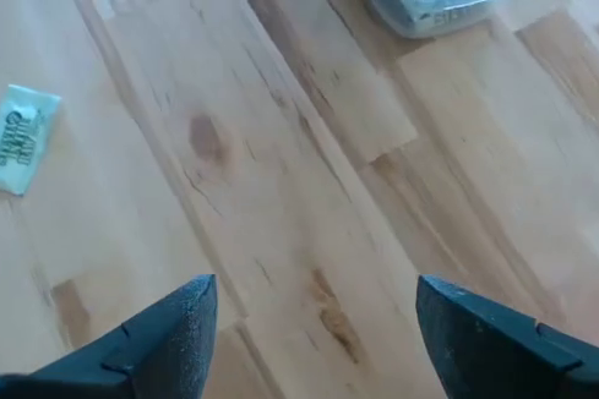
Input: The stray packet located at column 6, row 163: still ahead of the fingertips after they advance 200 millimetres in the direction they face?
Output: Nope.
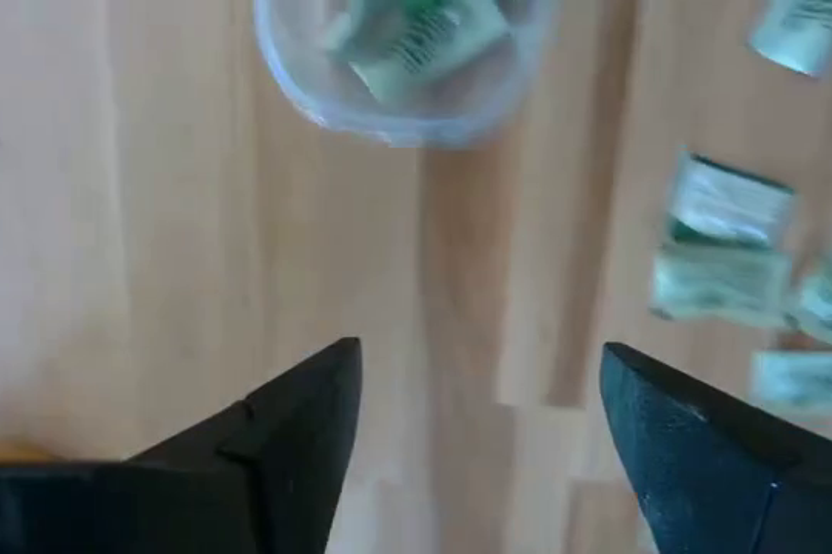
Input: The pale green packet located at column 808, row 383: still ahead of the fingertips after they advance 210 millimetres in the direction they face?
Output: Nope.
